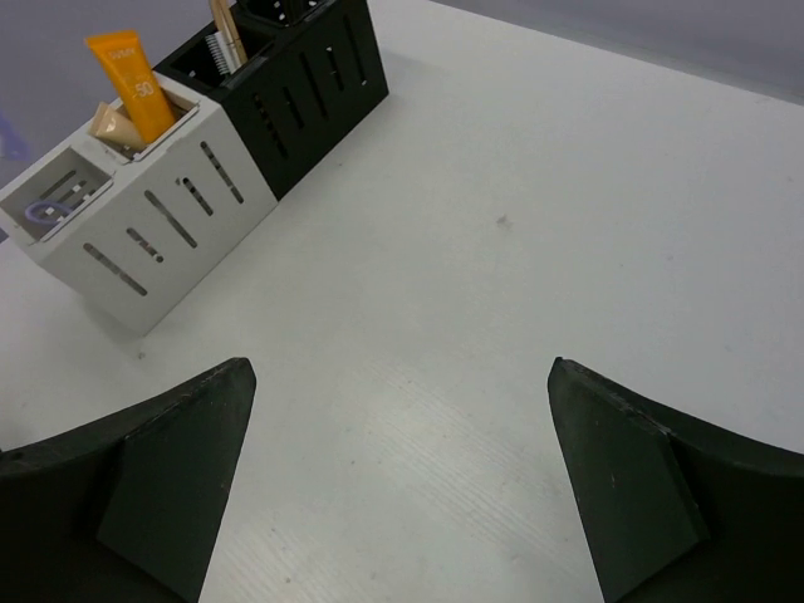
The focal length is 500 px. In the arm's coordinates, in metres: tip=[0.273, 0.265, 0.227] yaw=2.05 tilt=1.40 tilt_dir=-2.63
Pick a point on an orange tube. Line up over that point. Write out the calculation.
Orange tube: pixel (118, 50)
Where the gripper would land: (462, 498)
Gap right in the picture ≈ -0.249 m
Gap up in the picture ≈ 0.330 m
Picture right, in the arm's axes = (cos(yaw), sin(yaw)) = (cos(2.05), sin(2.05)) = (-0.461, 0.887)
Picture up, in the arm's axes = (-sin(yaw), cos(yaw)) = (-0.887, -0.461)
Move = gap right · picture right + gap up · picture up = -0.249 · (-0.461, 0.887) + 0.330 · (-0.887, -0.461) = (-0.178, -0.373) m
Goal = tip + move = (0.273, 0.265) + (-0.178, -0.373) = (0.095, -0.108) m
Length of the move = √((-0.178)² + (-0.373)²) = 0.413 m
Lined up already (within 0.02 m)? 0.413 ≥ 0.02, so no
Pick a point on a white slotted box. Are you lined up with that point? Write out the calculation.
White slotted box: pixel (163, 212)
Where the gripper would land: (462, 498)
Gap right in the picture ≈ -0.230 m
Gap up in the picture ≈ 0.220 m
Picture right, in the arm's axes = (cos(yaw), sin(yaw)) = (cos(2.05), sin(2.05)) = (-0.461, 0.887)
Picture up, in the arm's axes = (-sin(yaw), cos(yaw)) = (-0.887, -0.461)
Move = gap right · picture right + gap up · picture up = -0.230 · (-0.461, 0.887) + 0.220 · (-0.887, -0.461) = (-0.089, -0.305) m
Goal = tip + move = (0.273, 0.265) + (-0.089, -0.305) = (0.184, -0.040) m
Length of the move = √((-0.089)² + (-0.305)²) = 0.318 m
Lined up (within 0.02 m)? 0.318 ≥ 0.02, so no
